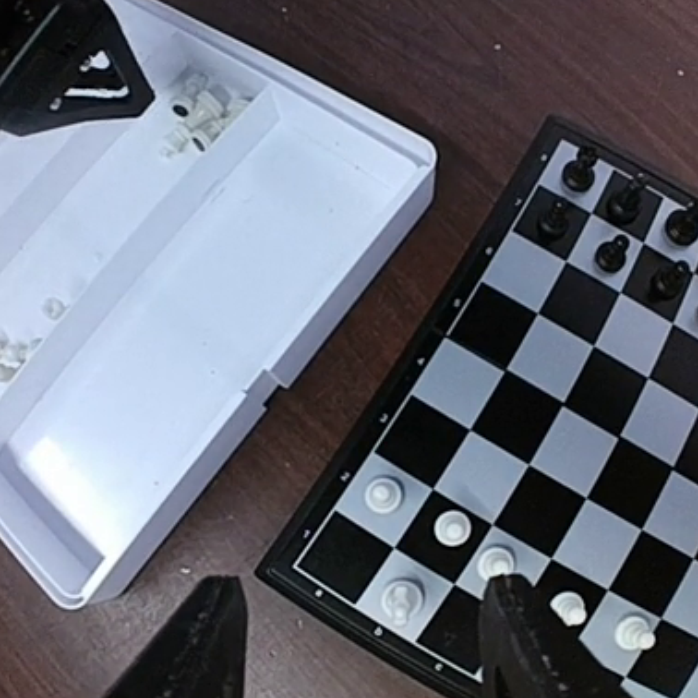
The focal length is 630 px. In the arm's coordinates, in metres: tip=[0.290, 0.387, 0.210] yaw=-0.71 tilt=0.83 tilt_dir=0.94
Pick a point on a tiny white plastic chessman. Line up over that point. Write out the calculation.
Tiny white plastic chessman: at (383, 495)
Going straight down, the gripper lands at: (396, 560)
Offset right in the picture ≈ -0.005 m
Offset up in the picture ≈ 0.029 m
Picture right, in the arm's axes = (cos(yaw), sin(yaw)) = (cos(-0.71), sin(-0.71)) = (0.758, -0.652)
Picture up, in the arm's axes = (-sin(yaw), cos(yaw)) = (0.652, 0.758)
Move = offset right · picture right + offset up · picture up = -0.005 · (0.758, -0.652) + 0.029 · (0.652, 0.758) = (0.015, 0.025) m
New position = tip + move = (0.290, 0.387) + (0.015, 0.025) = (0.305, 0.412) m
Distance to move = √(0.015² + 0.025²) = 0.029 m
Already lined up (within 0.02 m)? 0.029 ≥ 0.02, so no
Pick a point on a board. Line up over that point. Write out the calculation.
Board: at (658, 473)
Going straight down, the gripper lands at: (396, 560)
Offset right in the picture ≈ 0.124 m
Offset up in the picture ≈ 0.030 m
Picture right, in the arm's axes = (cos(yaw), sin(yaw)) = (cos(-0.71), sin(-0.71)) = (0.758, -0.652)
Picture up, in the arm's axes = (-sin(yaw), cos(yaw)) = (0.652, 0.758)
Move = offset right · picture right + offset up · picture up = 0.124 · (0.758, -0.652) + 0.030 · (0.652, 0.758) = (0.114, -0.058) m
New position = tip + move = (0.290, 0.387) + (0.114, -0.058) = (0.404, 0.329) m
Distance to move = √(0.114² + (-0.058)²) = 0.128 m
Already lined up (within 0.02 m)? 0.128 ≥ 0.02, so no
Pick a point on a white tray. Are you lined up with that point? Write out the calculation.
White tray: at (209, 268)
Going straight down, the gripper lands at: (396, 560)
Offset right in the picture ≈ -0.095 m
Offset up in the picture ≈ 0.147 m
Picture right, in the arm's axes = (cos(yaw), sin(yaw)) = (cos(-0.71), sin(-0.71)) = (0.758, -0.652)
Picture up, in the arm's axes = (-sin(yaw), cos(yaw)) = (0.652, 0.758)
Move = offset right · picture right + offset up · picture up = -0.095 · (0.758, -0.652) + 0.147 · (0.652, 0.758) = (0.024, 0.173) m
New position = tip + move = (0.290, 0.387) + (0.024, 0.173) = (0.314, 0.560) m
Distance to move = √(0.024² + 0.173²) = 0.175 m
Lined up (within 0.02 m)? 0.175 ≥ 0.02, so no
